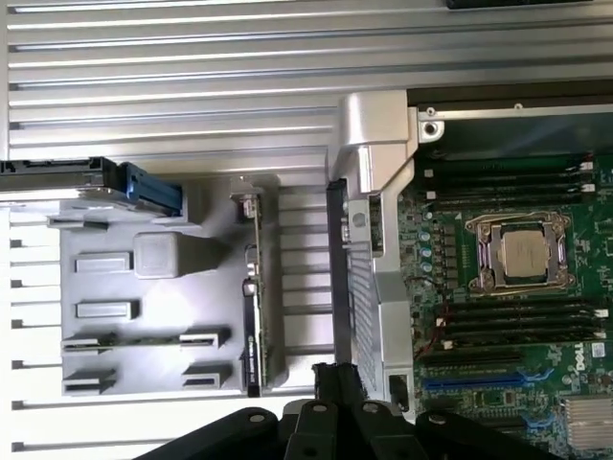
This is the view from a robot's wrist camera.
Tell me the distance between the camera and the memory stick located at <144, 338>. No need to be exact. Tell me briefly.
=> 37cm, roughly.
Is it the tray located at <162, 259> or the gpu located at <254, 307> that's closer to the camera? Tell me briefly.
=> It looks like the tray is nearer.
What is the direct line distance between pixel <579, 126> and the gpu located at <254, 307>? No need to be exact. Tell me briefly.
=> About 26cm apart.
